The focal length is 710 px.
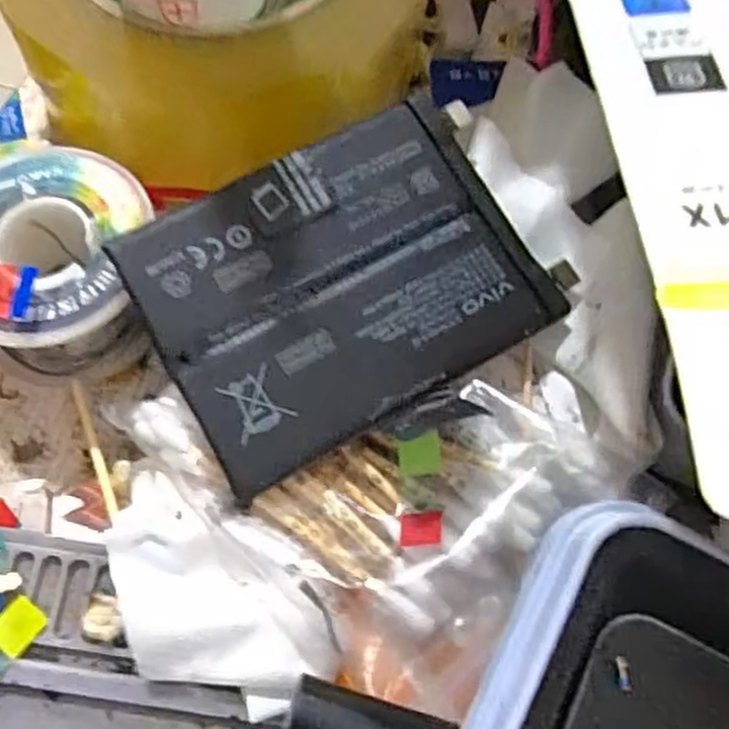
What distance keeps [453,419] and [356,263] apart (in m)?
0.041

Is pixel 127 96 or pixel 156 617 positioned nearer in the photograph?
pixel 156 617

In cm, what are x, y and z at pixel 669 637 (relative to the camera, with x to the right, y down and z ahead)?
(4.8, 4.3, 12.1)

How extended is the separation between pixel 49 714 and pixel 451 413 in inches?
4.23

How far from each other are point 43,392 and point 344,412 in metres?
0.085

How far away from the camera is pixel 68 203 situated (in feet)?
0.552

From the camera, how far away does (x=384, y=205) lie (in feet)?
0.544

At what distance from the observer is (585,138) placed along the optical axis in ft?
0.616

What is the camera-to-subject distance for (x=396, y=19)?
0.178 m

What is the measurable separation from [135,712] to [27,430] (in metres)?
0.073

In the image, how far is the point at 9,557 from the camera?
159 millimetres

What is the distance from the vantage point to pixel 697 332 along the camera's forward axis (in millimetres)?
105

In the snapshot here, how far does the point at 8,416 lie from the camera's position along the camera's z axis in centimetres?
17.9

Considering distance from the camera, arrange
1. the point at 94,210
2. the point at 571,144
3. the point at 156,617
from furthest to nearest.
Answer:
the point at 571,144 → the point at 94,210 → the point at 156,617

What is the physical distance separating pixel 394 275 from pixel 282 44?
64 mm

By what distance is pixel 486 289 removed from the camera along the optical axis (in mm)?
166

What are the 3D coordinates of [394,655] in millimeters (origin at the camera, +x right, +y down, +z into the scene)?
(6, 61, 156)

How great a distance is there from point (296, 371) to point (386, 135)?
0.202 ft

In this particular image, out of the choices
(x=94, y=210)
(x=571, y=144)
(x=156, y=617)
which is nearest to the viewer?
(x=156, y=617)

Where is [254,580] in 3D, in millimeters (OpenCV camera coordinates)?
(-24, 46, 155)

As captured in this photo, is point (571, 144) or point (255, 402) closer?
point (255, 402)

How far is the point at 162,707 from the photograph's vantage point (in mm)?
151
